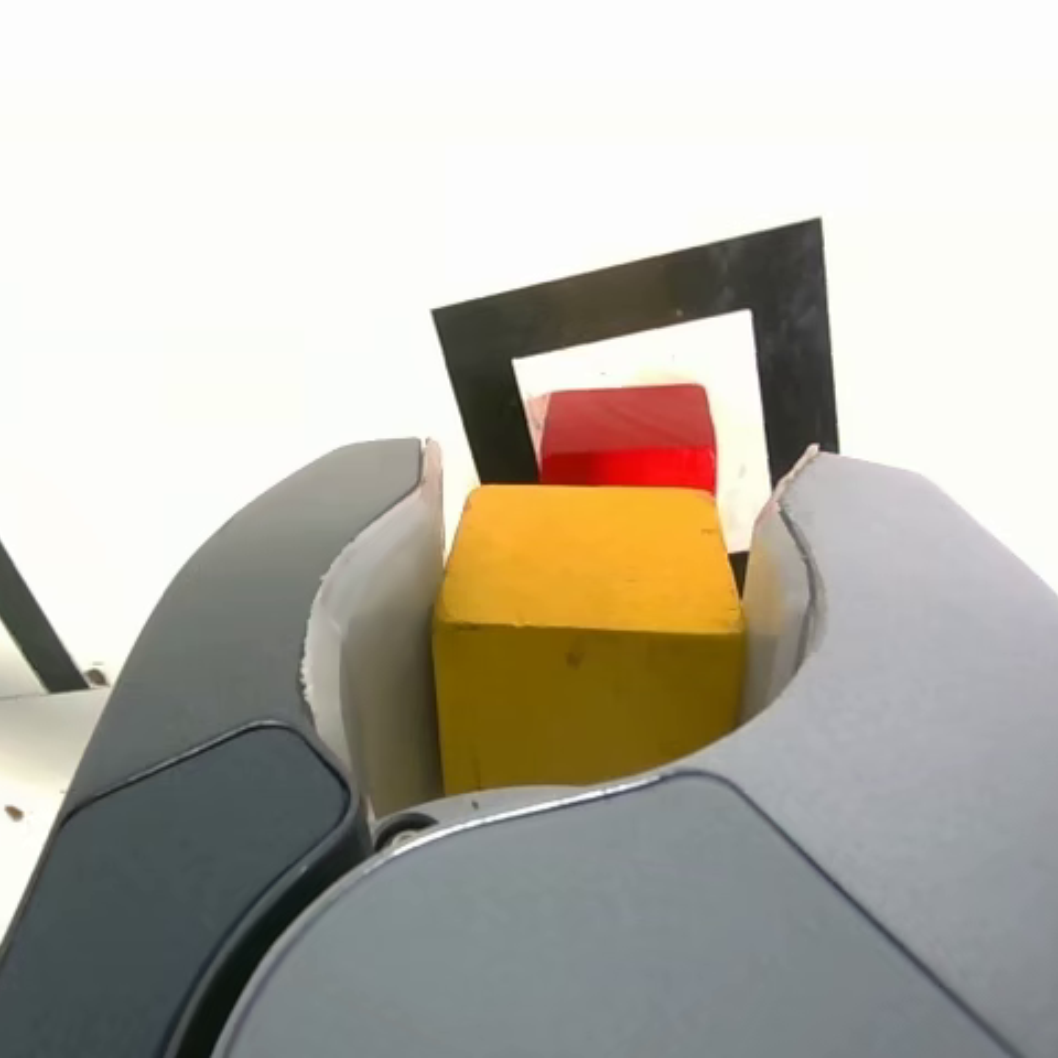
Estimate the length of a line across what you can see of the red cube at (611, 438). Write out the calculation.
True size ≈ 3.9 cm
Edges: (543, 438), (713, 438)
Size in the image = 713 - 543 = 170 px
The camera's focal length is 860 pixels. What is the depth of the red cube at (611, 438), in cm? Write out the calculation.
Distance = focal length * true size / size in the image = 860 * 3.9 / 170 = 19.7 cm
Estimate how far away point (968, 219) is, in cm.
19.5
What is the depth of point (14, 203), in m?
0.234
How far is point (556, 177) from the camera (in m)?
0.206
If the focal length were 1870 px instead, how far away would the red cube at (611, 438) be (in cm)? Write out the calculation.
Distance = focal length * true size / size in the image = 1870 * 3.9 / 170 = 42.9 cm
